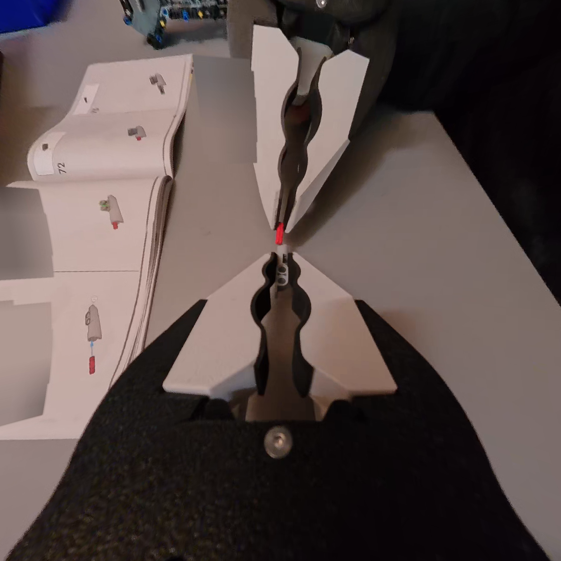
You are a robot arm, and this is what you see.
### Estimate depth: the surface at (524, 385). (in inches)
5.4 in

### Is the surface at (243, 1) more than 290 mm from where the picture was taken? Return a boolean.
False

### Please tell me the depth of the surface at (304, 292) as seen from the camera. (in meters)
0.101 m

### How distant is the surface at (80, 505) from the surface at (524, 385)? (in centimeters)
20.2 cm

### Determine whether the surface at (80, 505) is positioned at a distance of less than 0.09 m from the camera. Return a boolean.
True

